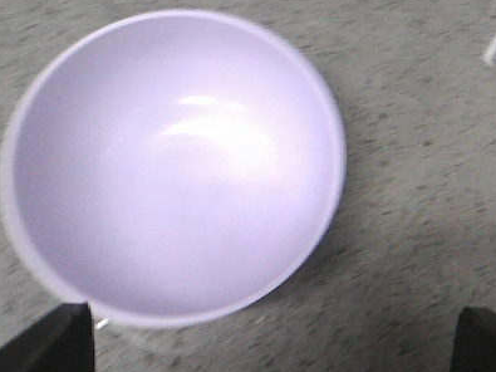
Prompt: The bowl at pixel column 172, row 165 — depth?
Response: 29.5 centimetres.

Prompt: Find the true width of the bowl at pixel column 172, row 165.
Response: 13.8 centimetres.

